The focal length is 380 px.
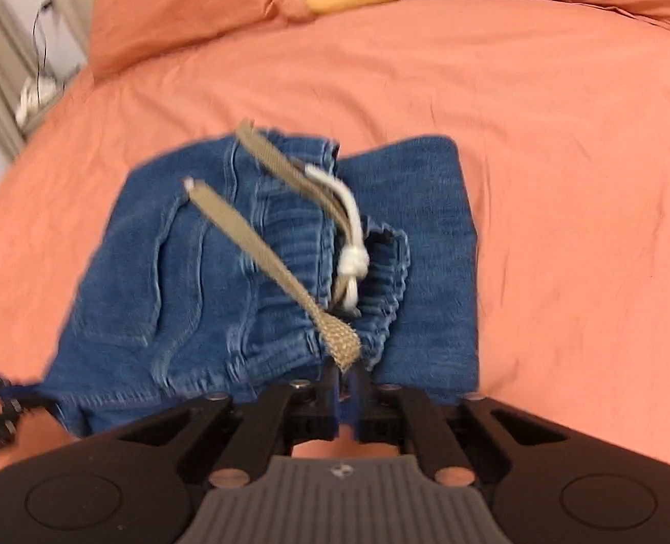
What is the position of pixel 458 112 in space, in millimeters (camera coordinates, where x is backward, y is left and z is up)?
(-349, -124, 161)

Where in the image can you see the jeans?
(184, 290)

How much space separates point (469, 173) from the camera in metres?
0.309

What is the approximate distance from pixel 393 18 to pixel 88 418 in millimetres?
634

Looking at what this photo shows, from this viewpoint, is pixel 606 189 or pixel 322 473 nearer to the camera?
pixel 322 473

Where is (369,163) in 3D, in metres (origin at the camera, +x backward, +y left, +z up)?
(-0.328, -0.030, 0.096)

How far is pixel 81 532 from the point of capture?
37 mm

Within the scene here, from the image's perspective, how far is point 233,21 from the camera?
621 millimetres

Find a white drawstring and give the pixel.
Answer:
(350, 250)

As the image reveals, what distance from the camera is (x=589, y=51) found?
0.353 metres

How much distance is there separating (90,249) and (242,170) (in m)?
0.299

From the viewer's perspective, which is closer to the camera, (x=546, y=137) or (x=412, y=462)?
(x=412, y=462)

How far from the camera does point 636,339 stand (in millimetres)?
199

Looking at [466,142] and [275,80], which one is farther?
[275,80]

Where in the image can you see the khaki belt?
[341,336]

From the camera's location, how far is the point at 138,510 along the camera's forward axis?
4.5 centimetres

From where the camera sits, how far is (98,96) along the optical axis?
0.763 m

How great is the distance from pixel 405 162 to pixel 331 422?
27.1cm

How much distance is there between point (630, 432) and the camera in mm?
172

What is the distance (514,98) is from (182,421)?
0.406 m
